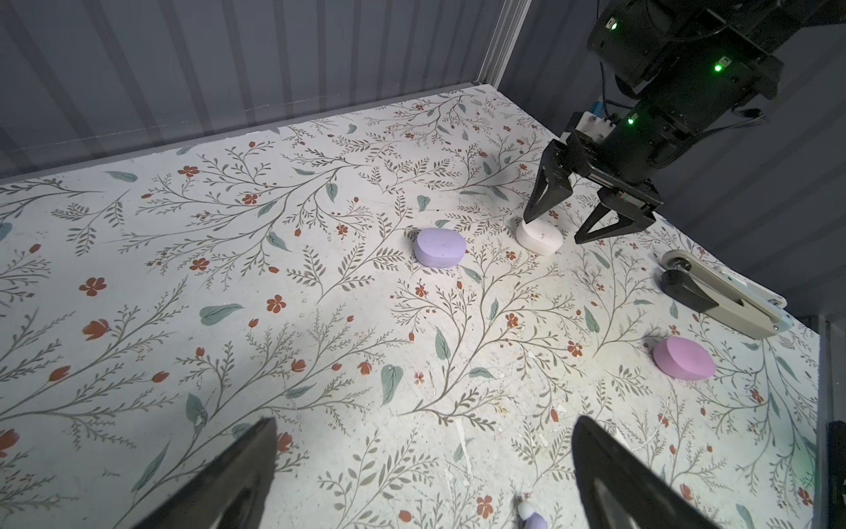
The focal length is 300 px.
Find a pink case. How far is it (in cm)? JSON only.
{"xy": [683, 359], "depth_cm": 33.0}
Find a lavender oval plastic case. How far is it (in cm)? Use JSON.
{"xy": [439, 245], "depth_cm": 33.4}
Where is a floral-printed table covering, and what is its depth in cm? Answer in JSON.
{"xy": [218, 291], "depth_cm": 27.4}
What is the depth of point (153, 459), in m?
0.20
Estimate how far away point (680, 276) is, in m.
0.41
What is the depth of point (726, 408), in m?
0.34
